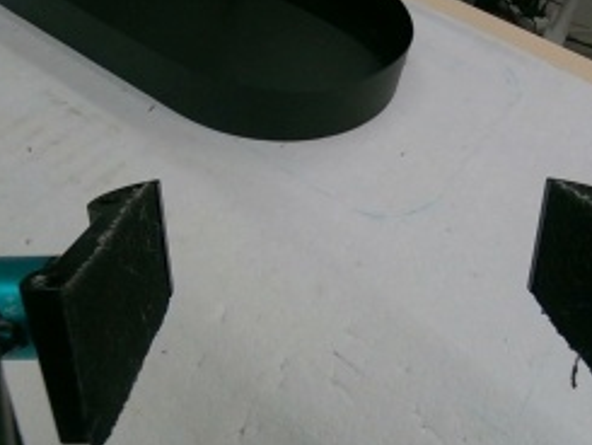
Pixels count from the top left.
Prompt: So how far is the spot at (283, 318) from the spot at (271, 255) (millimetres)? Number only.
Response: 30

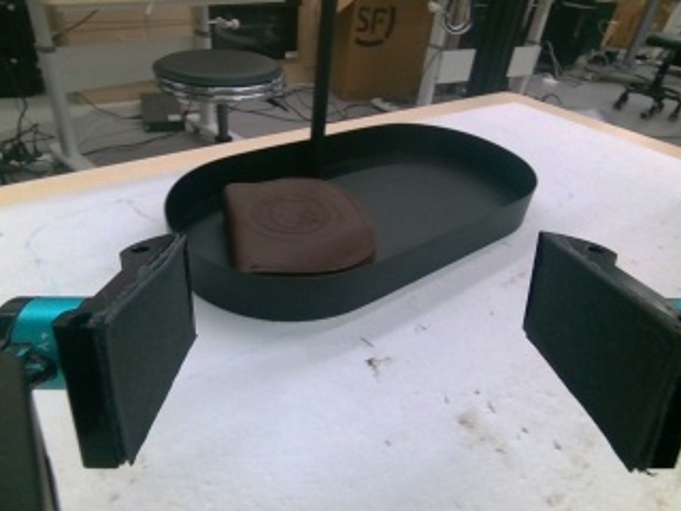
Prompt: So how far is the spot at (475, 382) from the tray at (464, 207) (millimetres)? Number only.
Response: 180

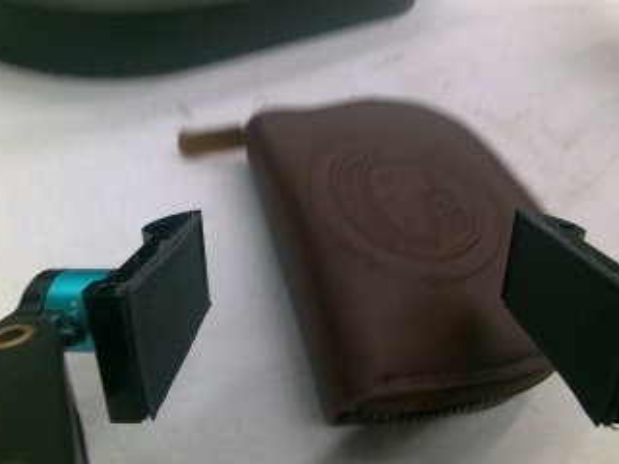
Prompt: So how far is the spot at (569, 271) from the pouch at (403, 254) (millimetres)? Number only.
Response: 34

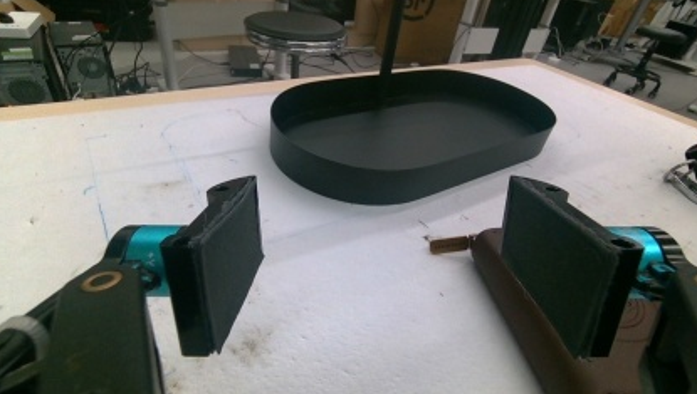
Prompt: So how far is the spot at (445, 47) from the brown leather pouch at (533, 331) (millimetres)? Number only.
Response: 2607

